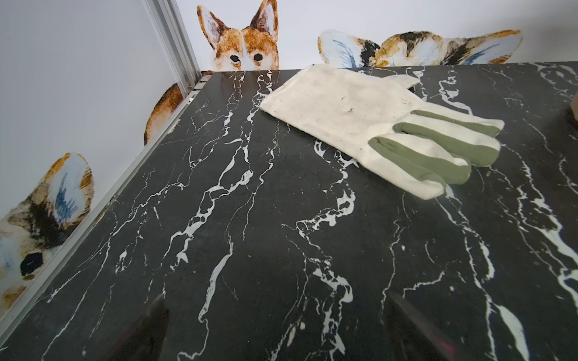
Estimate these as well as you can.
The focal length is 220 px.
I'd like the distance from the camera to point (492, 298). (in cm) Round it.
15 cm
what is distance of point (519, 346) to the camera
(in cm) Round it.
13 cm
What's the range from the camera to point (189, 24) in cm? Round it.
40 cm
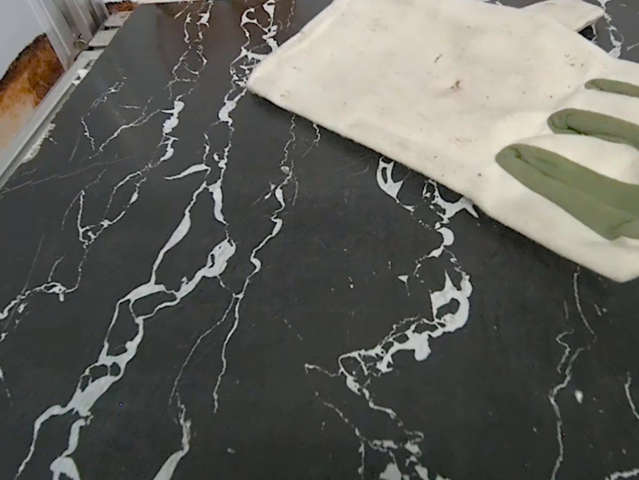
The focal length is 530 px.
I'd like the distance from the camera to point (393, 414). (in cm) Round it.
18 cm
what is distance of point (559, 61) to the camera
(in cm) Round it.
28 cm
What's the range from the camera to point (6, 260) in cm? Round it.
27 cm
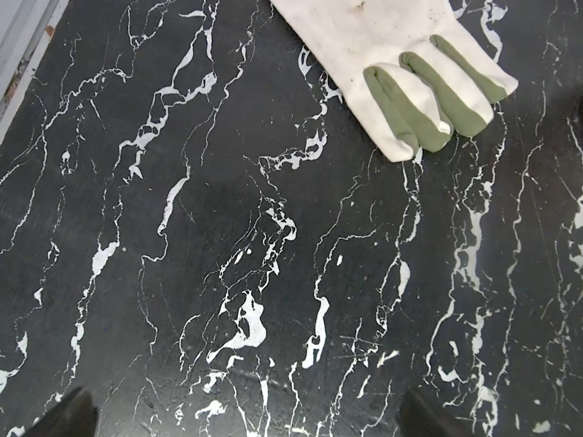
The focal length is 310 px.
I'd like the distance from the camera to point (428, 435). (in cm) Round it.
9 cm
what is distance of point (107, 55) to the camera
(in cm) Round it.
26 cm
What's the range from the camera to point (205, 40) in cm? Round it.
28 cm
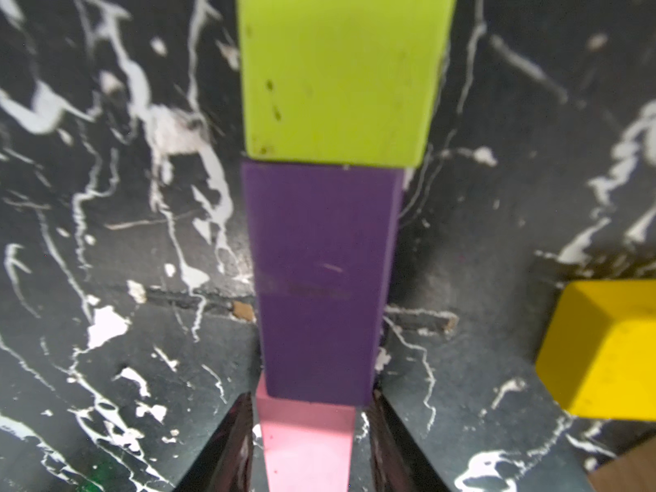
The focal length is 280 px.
I'd like the distance from the camera to point (165, 409). (in cm) Round it.
11 cm
what is distance of point (224, 58) to the camera
(in cm) Round it.
6 cm
What's the range from the camera to point (409, 343) in cm? Round it.
8 cm
